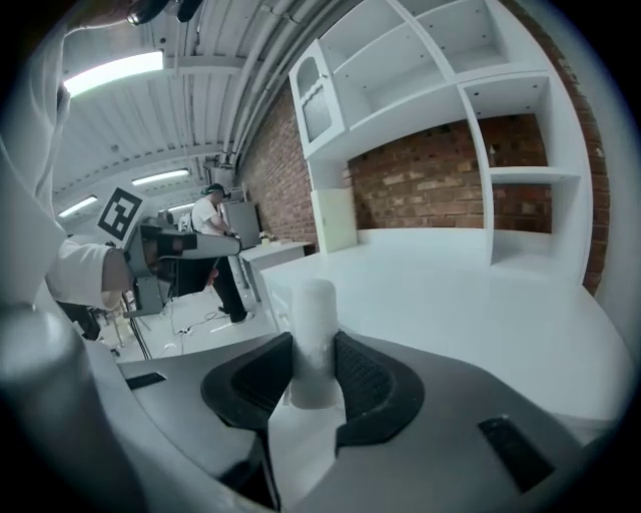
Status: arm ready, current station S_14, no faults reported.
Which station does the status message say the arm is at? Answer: The status message says the arm is at station S_14.
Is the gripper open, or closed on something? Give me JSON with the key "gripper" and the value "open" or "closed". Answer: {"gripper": "closed"}
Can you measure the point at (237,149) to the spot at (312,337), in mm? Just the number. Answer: 3048
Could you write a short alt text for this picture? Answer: A wrist-camera view of a gripper holding a white, rounded object in front of a white desk and shelves by a brick wall.
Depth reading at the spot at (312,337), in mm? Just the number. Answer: 98
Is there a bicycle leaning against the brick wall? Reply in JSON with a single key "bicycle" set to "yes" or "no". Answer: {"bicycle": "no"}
